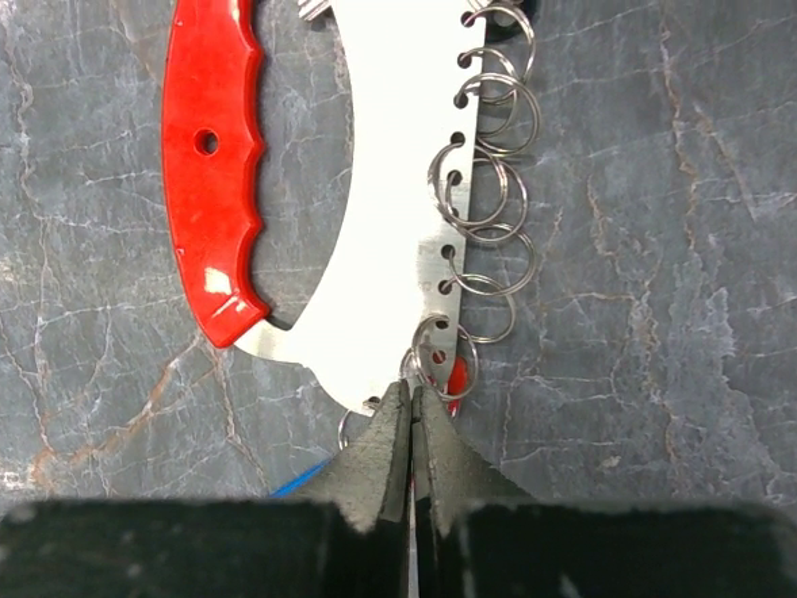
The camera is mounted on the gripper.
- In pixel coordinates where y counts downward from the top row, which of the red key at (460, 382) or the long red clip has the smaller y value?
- the long red clip
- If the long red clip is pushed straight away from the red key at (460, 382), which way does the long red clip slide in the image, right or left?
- left
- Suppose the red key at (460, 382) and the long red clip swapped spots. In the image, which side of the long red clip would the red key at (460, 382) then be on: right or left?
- left
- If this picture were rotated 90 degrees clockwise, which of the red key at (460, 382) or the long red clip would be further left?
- the red key
